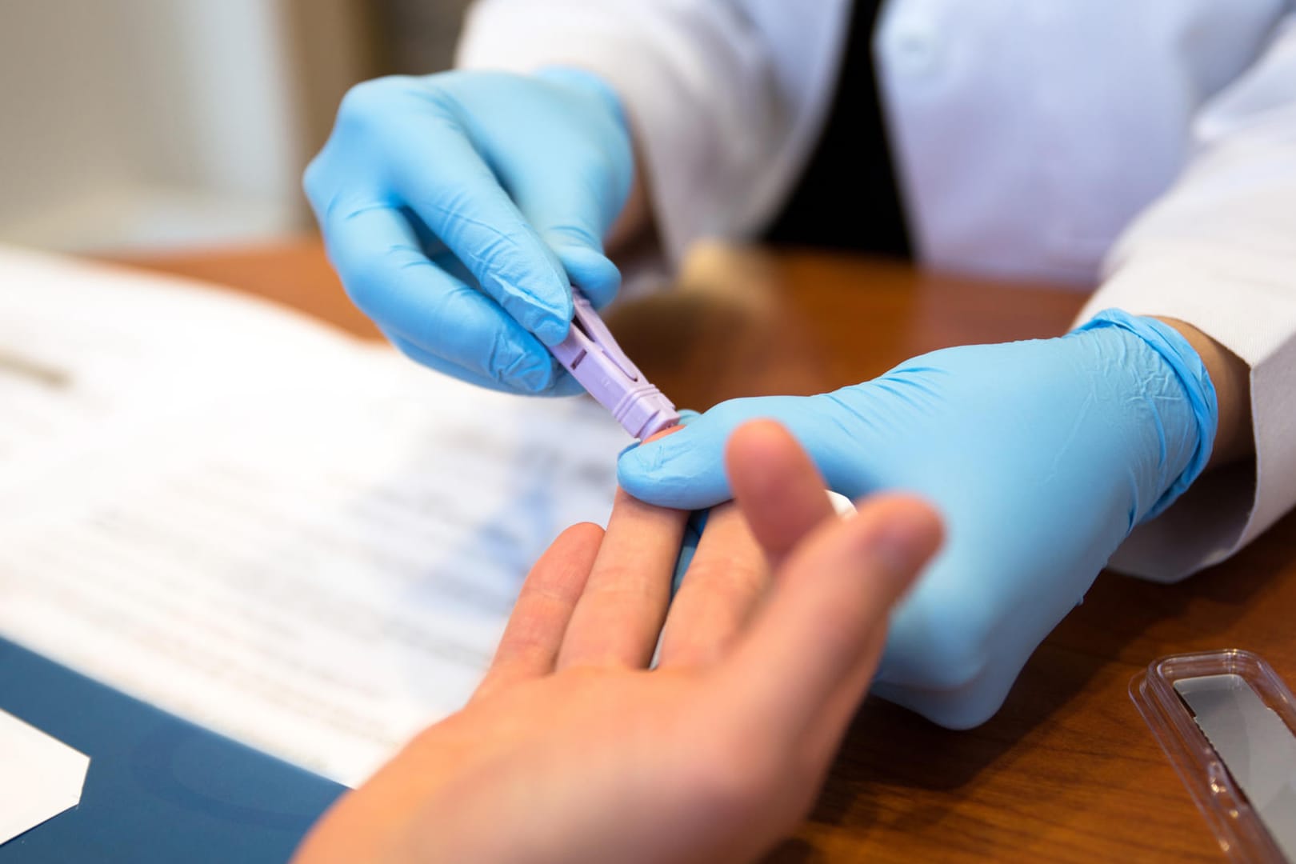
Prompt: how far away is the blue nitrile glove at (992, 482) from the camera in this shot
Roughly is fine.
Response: Maybe 0.28m.

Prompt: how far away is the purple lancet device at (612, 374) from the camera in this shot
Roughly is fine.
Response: Maybe 0.32m.

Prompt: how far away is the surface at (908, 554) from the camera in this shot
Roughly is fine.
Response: Maybe 0.21m.

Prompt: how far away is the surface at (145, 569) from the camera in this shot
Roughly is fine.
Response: Maybe 0.36m.

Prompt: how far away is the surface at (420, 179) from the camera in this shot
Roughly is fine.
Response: Maybe 0.36m.

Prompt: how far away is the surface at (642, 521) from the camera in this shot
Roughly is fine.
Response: Maybe 0.29m.

